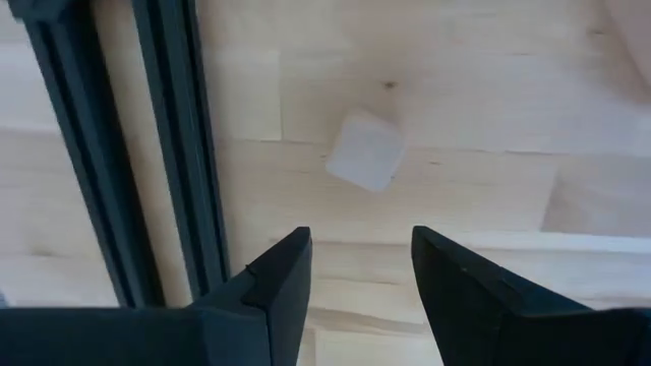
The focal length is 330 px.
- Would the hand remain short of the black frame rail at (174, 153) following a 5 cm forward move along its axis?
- Yes.
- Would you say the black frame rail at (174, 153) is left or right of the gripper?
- Left.
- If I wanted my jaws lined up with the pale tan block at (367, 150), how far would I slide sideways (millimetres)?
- 12 mm to the right.
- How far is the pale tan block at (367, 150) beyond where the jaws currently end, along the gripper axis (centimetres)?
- About 8.3 cm.
